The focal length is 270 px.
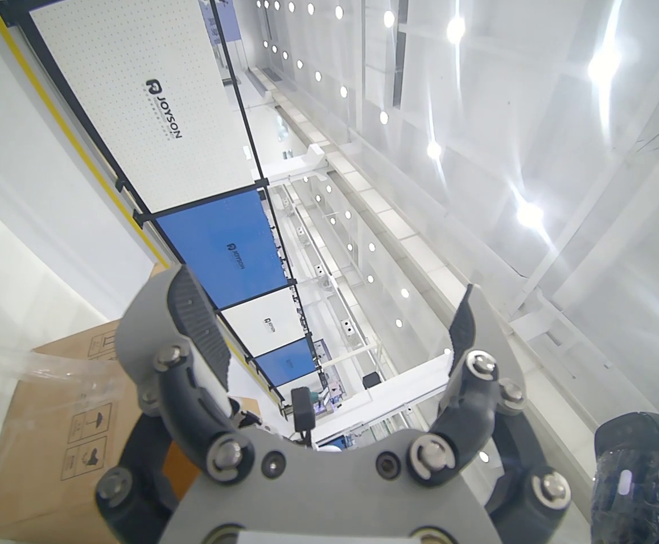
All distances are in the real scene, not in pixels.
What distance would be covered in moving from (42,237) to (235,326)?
269.8cm

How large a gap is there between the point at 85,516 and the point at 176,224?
104.21 inches

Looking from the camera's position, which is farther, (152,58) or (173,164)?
(173,164)

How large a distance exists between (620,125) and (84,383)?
14.778 feet

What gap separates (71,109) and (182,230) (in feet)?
3.777

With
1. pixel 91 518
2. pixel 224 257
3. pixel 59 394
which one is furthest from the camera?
pixel 224 257

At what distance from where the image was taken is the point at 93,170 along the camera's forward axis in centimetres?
186.0

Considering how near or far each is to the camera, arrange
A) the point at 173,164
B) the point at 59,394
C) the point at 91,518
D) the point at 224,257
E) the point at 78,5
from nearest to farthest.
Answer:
the point at 91,518 → the point at 59,394 → the point at 78,5 → the point at 173,164 → the point at 224,257

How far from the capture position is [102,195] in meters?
1.889

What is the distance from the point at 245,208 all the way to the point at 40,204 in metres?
1.518

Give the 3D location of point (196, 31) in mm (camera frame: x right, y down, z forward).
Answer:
(-868, -1553, 1676)

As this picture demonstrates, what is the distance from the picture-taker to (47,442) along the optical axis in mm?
277

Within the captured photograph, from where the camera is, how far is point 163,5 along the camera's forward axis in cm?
153.8

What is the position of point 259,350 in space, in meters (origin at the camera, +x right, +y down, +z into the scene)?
(-1.123, 1.262, 4.350)

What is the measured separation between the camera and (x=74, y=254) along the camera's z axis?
55.92 inches

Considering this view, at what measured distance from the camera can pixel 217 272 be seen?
9.931ft

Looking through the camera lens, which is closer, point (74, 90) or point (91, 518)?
point (91, 518)

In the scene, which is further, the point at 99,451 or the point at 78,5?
the point at 78,5

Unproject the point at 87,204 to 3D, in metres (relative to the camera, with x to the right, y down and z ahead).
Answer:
(-1.552, -0.431, 1.686)

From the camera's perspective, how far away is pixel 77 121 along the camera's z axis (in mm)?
1812

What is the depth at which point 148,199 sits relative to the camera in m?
2.268

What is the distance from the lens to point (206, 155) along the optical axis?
2.199 meters

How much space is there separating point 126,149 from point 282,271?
75.98 inches
